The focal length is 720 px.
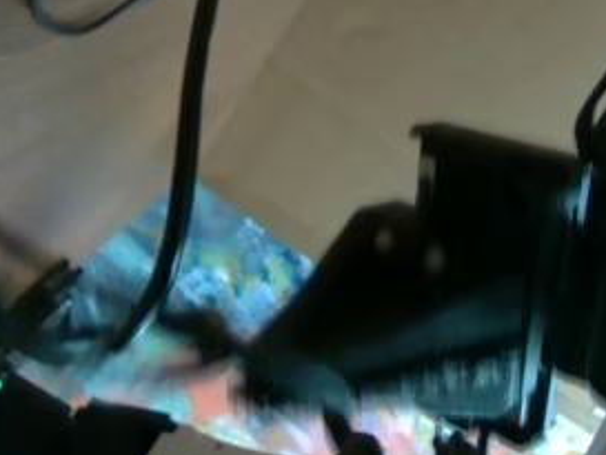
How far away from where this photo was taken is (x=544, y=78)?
0.876 m

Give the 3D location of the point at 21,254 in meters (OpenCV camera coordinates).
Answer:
(-0.185, 0.018, 0.517)

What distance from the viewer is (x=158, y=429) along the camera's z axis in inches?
20.55

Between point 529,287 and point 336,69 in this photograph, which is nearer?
point 529,287

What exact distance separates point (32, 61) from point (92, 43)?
0.055 metres

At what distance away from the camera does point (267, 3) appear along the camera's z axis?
701mm

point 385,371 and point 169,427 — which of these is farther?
point 169,427

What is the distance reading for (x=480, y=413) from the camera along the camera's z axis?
211mm

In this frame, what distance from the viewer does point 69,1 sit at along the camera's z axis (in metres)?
0.321

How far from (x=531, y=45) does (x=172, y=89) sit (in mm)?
491

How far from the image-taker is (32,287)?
60.4 cm

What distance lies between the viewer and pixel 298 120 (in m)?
0.981

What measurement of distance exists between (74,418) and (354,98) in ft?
1.831

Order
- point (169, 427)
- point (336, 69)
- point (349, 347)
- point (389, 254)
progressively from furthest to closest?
point (336, 69) > point (169, 427) > point (389, 254) > point (349, 347)

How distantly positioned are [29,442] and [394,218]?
39.0 cm

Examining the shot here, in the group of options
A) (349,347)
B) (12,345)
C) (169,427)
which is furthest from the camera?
(12,345)

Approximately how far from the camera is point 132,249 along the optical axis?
1.126 m

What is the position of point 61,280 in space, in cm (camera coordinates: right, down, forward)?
(-20.0, 4.5, 64.9)

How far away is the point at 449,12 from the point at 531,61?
120 mm

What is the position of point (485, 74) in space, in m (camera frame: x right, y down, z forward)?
(0.233, -0.195, 0.894)

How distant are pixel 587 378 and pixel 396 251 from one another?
7.2cm

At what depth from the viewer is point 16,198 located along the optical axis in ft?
1.411

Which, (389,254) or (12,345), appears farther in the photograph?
(12,345)
